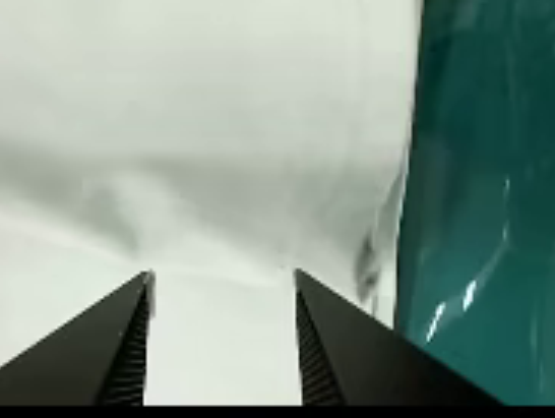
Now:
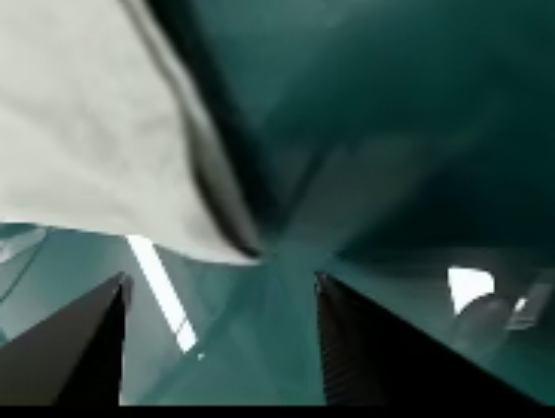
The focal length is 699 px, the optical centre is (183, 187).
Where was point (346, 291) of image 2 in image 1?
on the gripper
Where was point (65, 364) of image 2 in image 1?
on the gripper
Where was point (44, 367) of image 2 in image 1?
on the gripper
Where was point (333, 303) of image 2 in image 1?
on the gripper
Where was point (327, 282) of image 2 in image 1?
on the gripper
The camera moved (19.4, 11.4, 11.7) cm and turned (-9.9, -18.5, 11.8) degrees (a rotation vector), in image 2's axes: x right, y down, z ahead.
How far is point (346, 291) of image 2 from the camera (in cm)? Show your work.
In image 1: it moves with the camera, so can't triangulate
Depth: about 15.5 cm
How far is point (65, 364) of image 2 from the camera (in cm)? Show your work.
In image 1: it moves with the camera, so can't triangulate
Depth: about 12.0 cm
